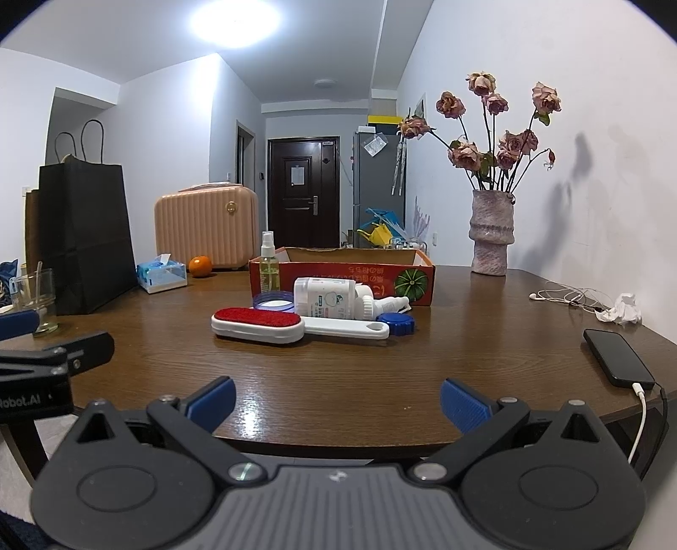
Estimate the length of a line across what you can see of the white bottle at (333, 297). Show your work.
Actual size ≈ 8.1 cm
Endpoints: (294, 296), (355, 299)
Size in pixels = sqrt((355 - 294)^2 + (299 - 296)^2) = 61 px
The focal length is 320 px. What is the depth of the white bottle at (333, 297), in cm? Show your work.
Depth = focal length * actual size / size in pixels = 320 * 8.1 / 61 = 42.5 cm
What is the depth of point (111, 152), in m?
2.52
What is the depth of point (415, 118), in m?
0.64
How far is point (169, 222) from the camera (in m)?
0.78
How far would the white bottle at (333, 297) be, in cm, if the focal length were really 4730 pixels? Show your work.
Depth = focal length * actual size / size in pixels = 4730 * 8.1 / 61 = 628.1 cm
